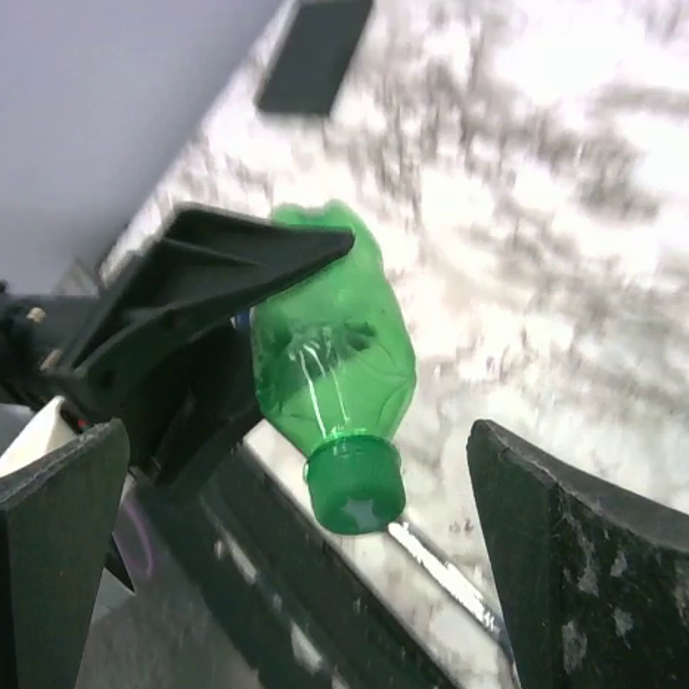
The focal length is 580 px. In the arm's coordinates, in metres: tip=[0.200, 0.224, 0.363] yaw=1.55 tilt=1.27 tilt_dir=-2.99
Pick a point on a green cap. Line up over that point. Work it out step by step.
Green cap: pixel (354, 480)
Where the gripper would land: (359, 457)
Offset right in the picture ~ -0.001 m
Offset up in the picture ~ -0.008 m
Picture right, in the arm's axes = (cos(yaw), sin(yaw)) = (cos(1.55), sin(1.55)) = (0.021, 1.000)
Picture up, in the arm's axes = (-sin(yaw), cos(yaw)) = (-1.000, 0.021)
Move = offset right * picture right + offset up * picture up = -0.001 * (0.021, 1.000) + (-0.008) * (-1.000, 0.021) = (0.008, -0.001) m
New position = tip + move = (0.200, 0.224) + (0.008, -0.001) = (0.208, 0.223) m
Distance to move = sqrt(0.008**2 + (-0.001)**2) = 0.008 m
Lined up before moving (within 0.02 m)? 0.008 < 0.02, so yes
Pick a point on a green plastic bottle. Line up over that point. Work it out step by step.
Green plastic bottle: pixel (332, 347)
Where the gripper would land: (359, 457)
Offset right in the picture ~ -0.013 m
Offset up in the picture ~ 0.041 m
Picture right, in the arm's axes = (cos(yaw), sin(yaw)) = (cos(1.55), sin(1.55)) = (0.021, 1.000)
Picture up, in the arm's axes = (-sin(yaw), cos(yaw)) = (-1.000, 0.021)
Move = offset right * picture right + offset up * picture up = -0.013 * (0.021, 1.000) + 0.041 * (-1.000, 0.021) = (-0.041, -0.012) m
New position = tip + move = (0.200, 0.224) + (-0.041, -0.012) = (0.159, 0.212) m
Distance to move = sqrt((-0.041)**2 + (-0.012)**2) = 0.043 m
Lined up before moving (within 0.02 m)? 0.043 >= 0.02, so no
